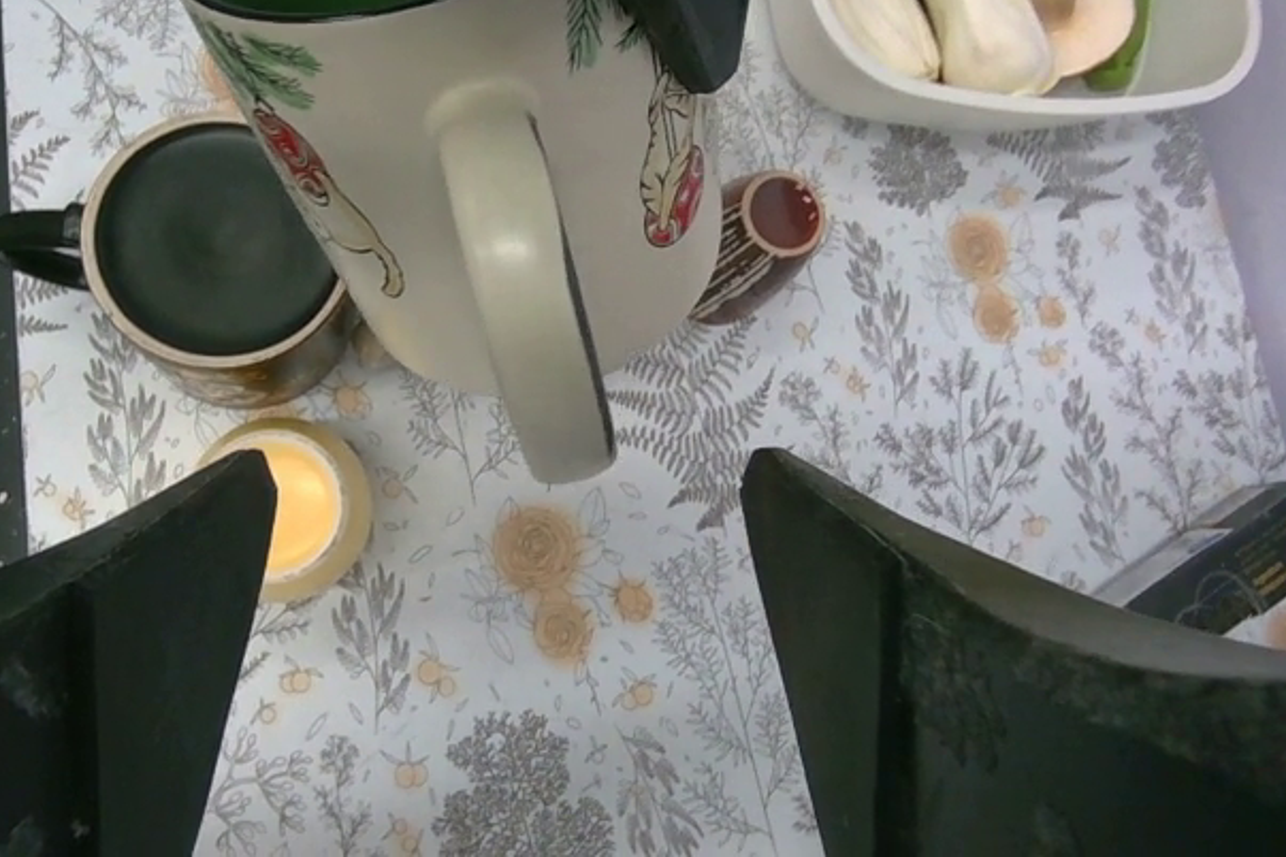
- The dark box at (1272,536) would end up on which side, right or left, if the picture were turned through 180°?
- Left.
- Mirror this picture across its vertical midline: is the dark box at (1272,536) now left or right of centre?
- Left.
